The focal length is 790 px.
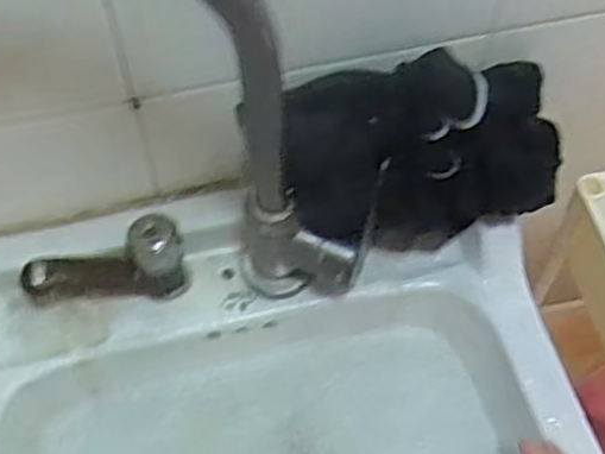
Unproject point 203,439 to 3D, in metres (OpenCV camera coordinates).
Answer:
(-0.074, 0.159, 0.595)

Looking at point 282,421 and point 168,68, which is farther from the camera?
point 282,421

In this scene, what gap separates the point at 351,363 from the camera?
61.0 cm

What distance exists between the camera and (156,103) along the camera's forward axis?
53.8cm

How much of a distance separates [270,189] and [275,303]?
0.14 meters

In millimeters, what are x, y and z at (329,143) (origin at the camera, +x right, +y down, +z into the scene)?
(19, -58, 547)

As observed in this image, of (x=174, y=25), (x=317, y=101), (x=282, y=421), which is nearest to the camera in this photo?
(x=174, y=25)

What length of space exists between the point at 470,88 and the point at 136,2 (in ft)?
0.71

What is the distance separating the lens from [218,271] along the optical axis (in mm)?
623

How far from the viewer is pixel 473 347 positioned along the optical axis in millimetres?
597

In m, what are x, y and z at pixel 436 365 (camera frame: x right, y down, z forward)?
(0.102, 0.105, 0.602)

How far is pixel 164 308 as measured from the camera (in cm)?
60.3

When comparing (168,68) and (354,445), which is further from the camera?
(354,445)

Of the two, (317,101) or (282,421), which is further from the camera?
(282,421)

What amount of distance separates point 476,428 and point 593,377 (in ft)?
0.89

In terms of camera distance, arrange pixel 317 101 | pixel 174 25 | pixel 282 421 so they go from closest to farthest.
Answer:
pixel 174 25, pixel 317 101, pixel 282 421

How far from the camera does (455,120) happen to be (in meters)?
0.52

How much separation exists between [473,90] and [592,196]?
0.539ft

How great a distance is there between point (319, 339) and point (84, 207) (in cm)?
20.9

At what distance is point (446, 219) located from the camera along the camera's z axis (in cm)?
56.5

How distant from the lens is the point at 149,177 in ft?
1.97

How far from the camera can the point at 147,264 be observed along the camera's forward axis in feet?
1.87

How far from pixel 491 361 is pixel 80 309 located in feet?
1.04
